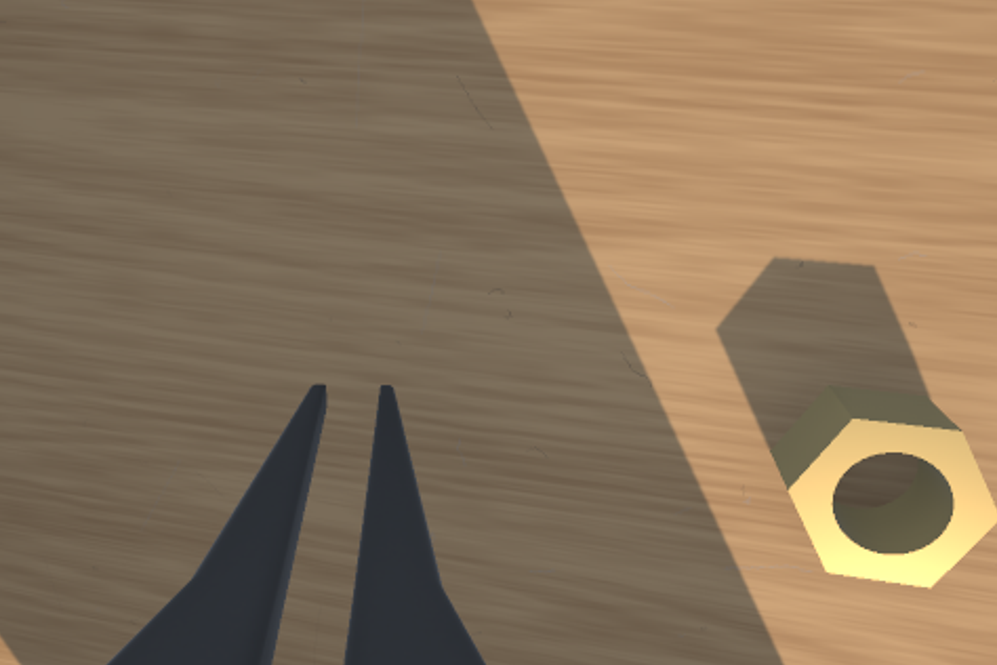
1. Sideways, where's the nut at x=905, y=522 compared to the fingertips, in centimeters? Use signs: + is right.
8.9
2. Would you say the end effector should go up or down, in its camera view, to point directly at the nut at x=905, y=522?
down
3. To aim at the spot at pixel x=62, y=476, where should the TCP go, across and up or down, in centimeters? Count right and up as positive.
(-6.3, -3.2)
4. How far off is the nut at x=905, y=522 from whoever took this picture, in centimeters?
12.7
